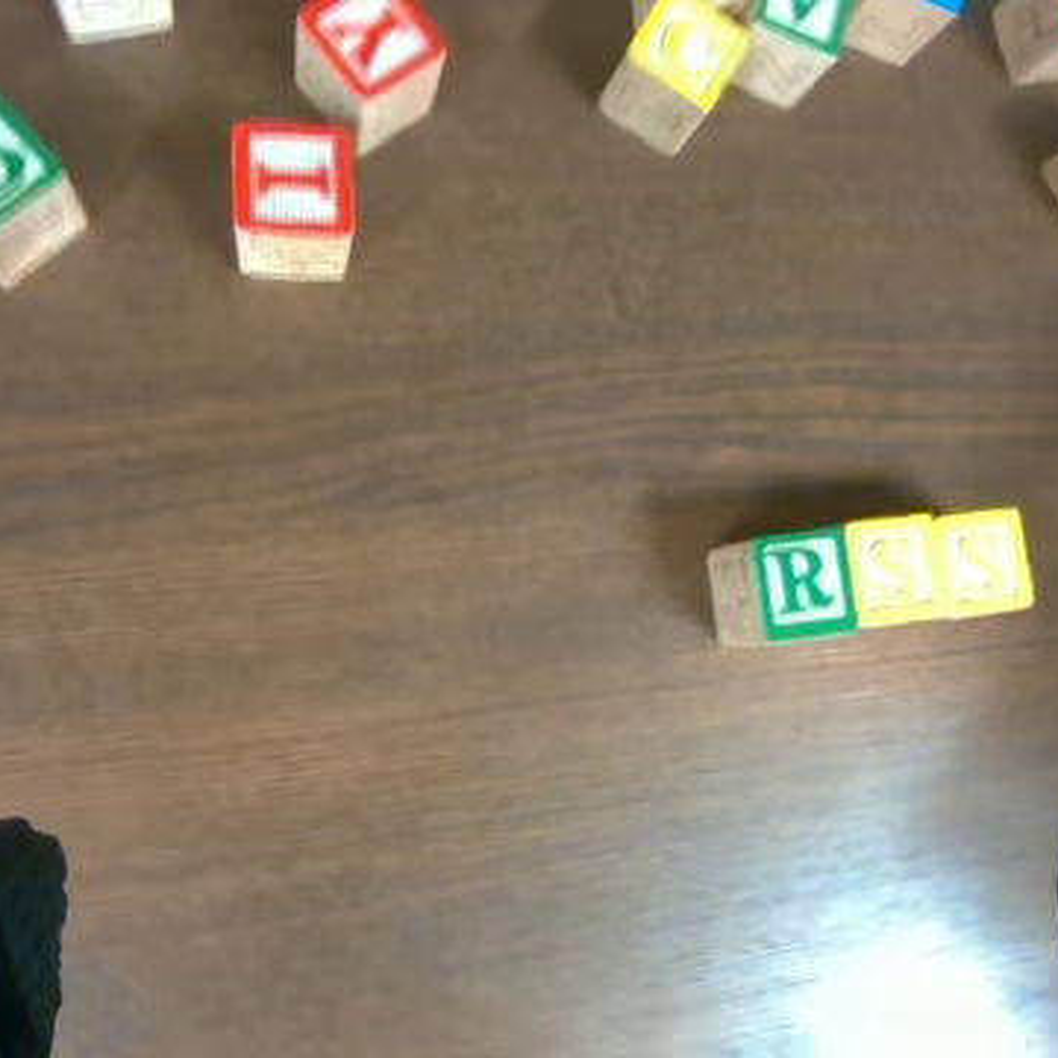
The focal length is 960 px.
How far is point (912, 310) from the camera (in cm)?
32.7
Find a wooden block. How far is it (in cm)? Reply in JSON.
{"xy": [292, 160], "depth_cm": 25.0}
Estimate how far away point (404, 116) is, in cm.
28.2
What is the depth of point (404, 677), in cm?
27.2
